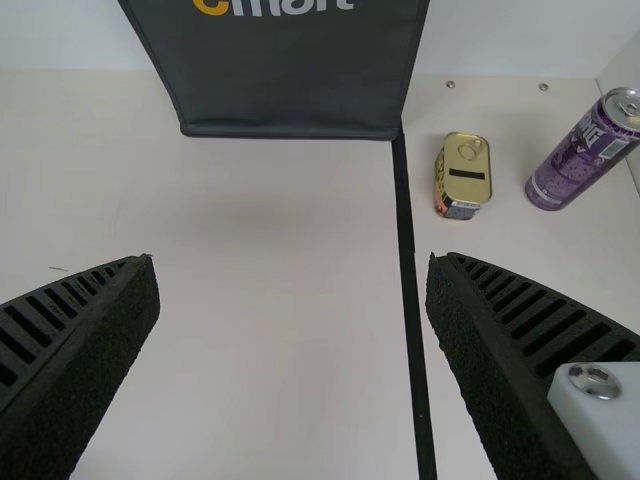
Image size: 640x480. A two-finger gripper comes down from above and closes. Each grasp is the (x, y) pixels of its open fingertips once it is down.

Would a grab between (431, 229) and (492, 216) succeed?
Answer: No

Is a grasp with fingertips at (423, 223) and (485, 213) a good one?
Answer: No

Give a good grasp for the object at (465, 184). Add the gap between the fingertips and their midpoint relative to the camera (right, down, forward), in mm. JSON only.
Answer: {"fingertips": [[423, 171], [493, 191]], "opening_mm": 90, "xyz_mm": [173, -74, 492]}

